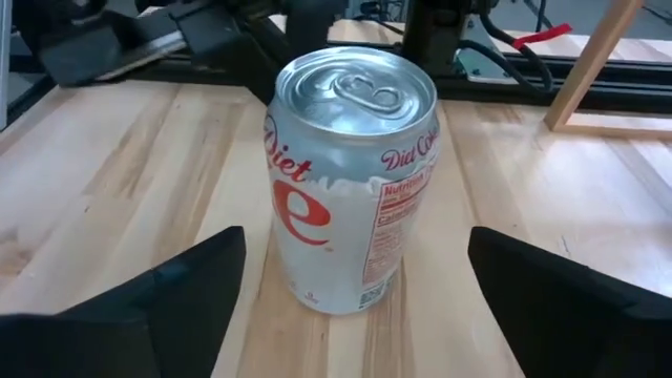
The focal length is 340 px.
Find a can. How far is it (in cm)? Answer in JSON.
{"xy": [352, 189], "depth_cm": 11.1}
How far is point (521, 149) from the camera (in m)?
0.290
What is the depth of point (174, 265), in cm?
7.7
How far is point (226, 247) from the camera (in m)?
0.089
